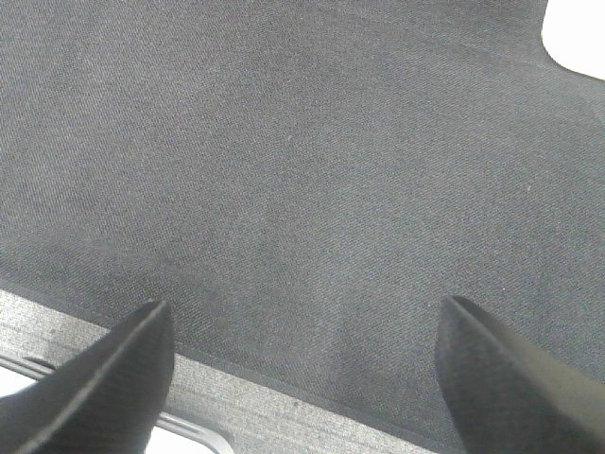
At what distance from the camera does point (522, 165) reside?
33.6 cm

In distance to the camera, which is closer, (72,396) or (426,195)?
(72,396)

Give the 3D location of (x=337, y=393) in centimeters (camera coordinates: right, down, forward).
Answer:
(2.1, 11.0, 28.6)

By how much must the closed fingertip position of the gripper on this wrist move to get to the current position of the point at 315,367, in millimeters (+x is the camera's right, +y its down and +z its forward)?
(7, 65, 170)

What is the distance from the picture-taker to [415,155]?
0.34 m

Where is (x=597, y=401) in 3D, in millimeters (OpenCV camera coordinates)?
(45, 29, 73)

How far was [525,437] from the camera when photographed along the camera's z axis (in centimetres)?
7.9

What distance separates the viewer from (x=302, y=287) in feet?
1.01

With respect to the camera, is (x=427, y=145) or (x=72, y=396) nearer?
(x=72, y=396)

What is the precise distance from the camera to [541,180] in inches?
13.05

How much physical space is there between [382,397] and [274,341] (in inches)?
2.86

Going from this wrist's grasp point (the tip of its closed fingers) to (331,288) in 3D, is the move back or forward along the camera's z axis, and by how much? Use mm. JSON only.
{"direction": "forward", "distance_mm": 187}

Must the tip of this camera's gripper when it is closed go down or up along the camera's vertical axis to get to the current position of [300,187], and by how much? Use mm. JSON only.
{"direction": "up", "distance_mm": 48}

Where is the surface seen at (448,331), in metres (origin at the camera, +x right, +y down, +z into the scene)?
(0.034, 0.029, 0.112)

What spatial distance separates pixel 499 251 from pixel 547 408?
26.0 cm

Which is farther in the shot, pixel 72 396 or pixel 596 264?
pixel 596 264

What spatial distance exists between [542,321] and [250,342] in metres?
0.18

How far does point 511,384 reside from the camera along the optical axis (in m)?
0.08

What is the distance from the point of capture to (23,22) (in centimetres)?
38.5

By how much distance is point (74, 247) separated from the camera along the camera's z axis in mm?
317

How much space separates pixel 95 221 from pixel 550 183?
0.31 m

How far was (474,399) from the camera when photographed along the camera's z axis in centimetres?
10.0

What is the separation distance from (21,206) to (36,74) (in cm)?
11.0

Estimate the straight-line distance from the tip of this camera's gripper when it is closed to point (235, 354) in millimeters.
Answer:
187

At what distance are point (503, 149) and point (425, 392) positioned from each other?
0.579 feet
